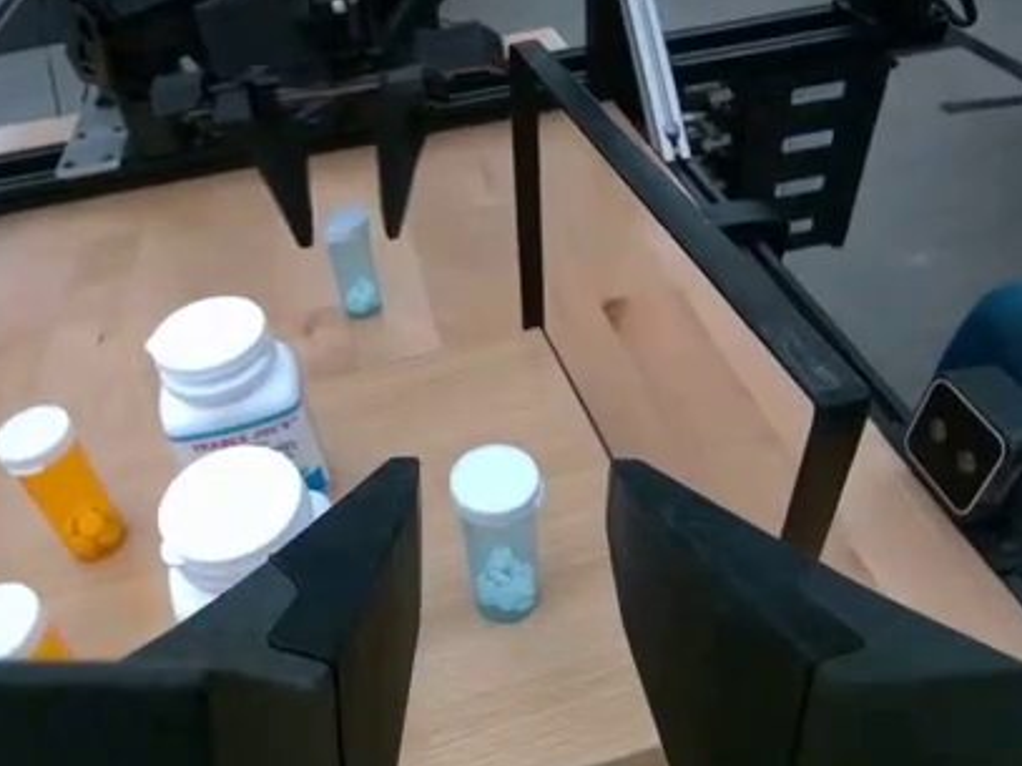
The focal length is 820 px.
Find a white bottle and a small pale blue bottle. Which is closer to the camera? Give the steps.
White bottle: pixel (232, 405), depth ≈ 27.1 cm
Small pale blue bottle: pixel (347, 239), depth ≈ 44.6 cm
Compare the depths: 27.1 < 44.6
Closer: white bottle
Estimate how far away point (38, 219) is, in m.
0.625
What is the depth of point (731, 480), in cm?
20.8
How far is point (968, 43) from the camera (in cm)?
281.7
